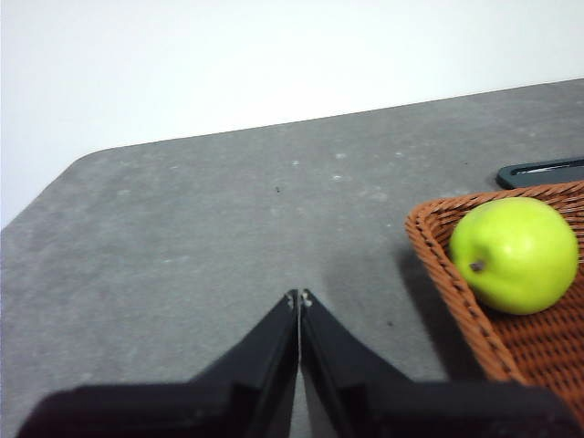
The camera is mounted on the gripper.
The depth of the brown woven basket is 24.7 centimetres.
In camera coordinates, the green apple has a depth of 23.4 centimetres.
